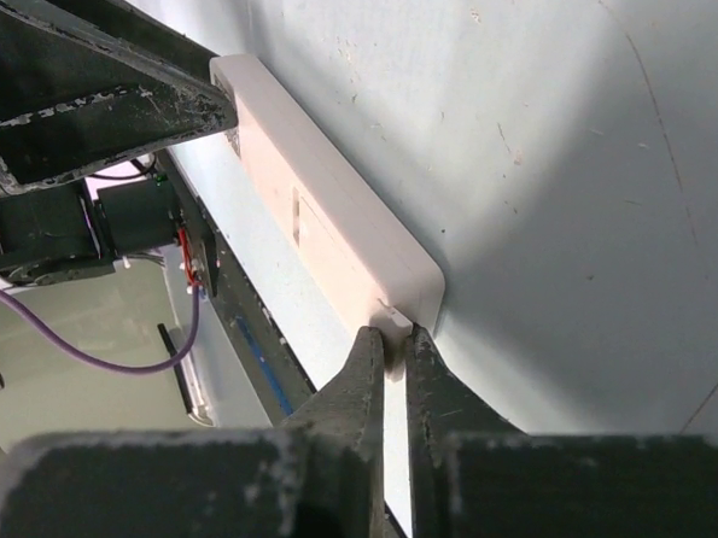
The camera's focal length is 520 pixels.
Between point 530,35 and point 390,100, the one lying at greater depth is point 390,100.
Checking point 237,122 against point 629,309, the farther from the camera turns out to be point 237,122.
The camera is separated from point 472,37 by 0.110 metres.
The z-distance from the camera to point 665,409 is 0.091 metres.
From where the picture was taken, point 456,155 is about 0.125 metres away.
